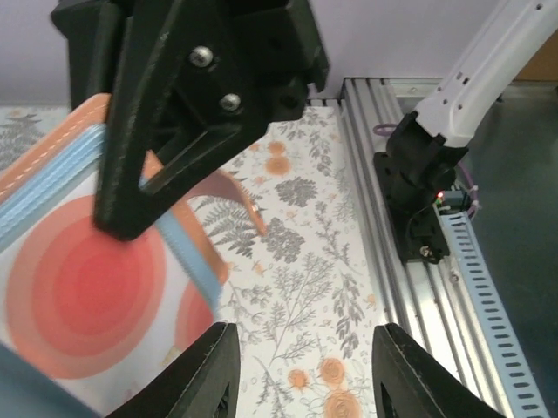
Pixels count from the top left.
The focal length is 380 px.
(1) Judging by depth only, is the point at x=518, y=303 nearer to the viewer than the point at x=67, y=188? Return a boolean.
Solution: false
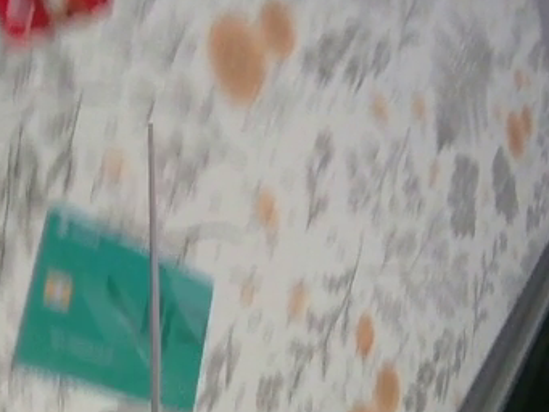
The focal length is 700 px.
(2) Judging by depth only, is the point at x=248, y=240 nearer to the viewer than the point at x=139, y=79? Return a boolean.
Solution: false
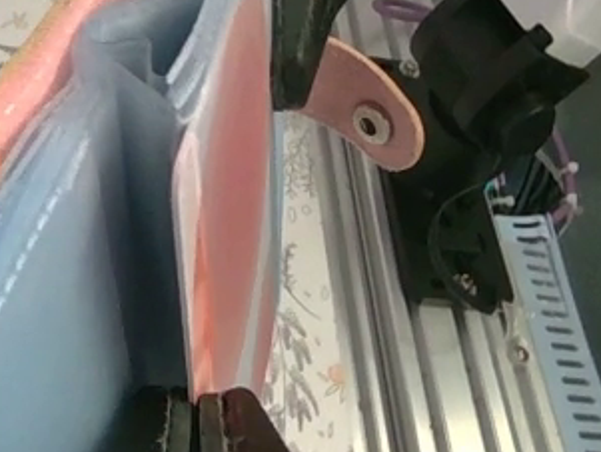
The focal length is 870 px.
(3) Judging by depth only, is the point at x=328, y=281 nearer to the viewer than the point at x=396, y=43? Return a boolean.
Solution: true
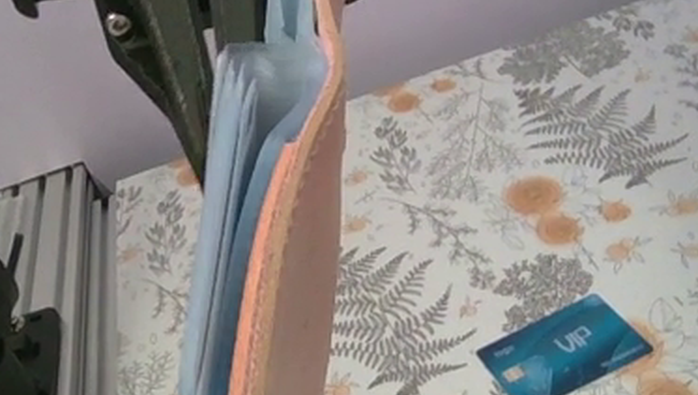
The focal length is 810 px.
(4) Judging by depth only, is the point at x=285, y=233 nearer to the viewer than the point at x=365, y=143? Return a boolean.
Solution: true
